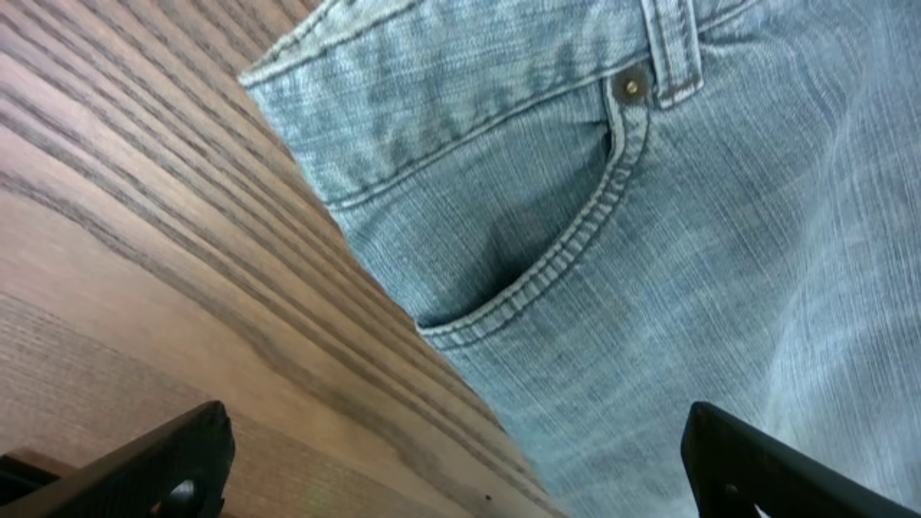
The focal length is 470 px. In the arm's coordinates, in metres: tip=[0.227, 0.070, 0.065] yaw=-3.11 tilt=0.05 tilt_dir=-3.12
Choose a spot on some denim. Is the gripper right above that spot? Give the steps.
Denim: at (708, 182)
Going straight down, the gripper lands at: (447, 257)
Offset right in the picture ~ 0.086 m
Offset up in the picture ~ 0.028 m
Picture right, in the arm's axes = (cos(yaw), sin(yaw)) = (cos(-3.11), sin(-3.11)) = (-1.000, -0.032)
Picture up, in the arm's axes = (-sin(yaw), cos(yaw)) = (0.032, -1.000)
Move = offset right * picture right + offset up * picture up = 0.086 * (-1.000, -0.032) + 0.028 * (0.032, -1.000) = (-0.085, -0.031) m
New position = tip + move = (0.227, 0.070) + (-0.085, -0.031) = (0.142, 0.039) m
Length of the move = sqrt((-0.085)**2 + (-0.031)**2) = 0.090 m
Lined up (within 0.02 m)? 0.090 >= 0.02, so no
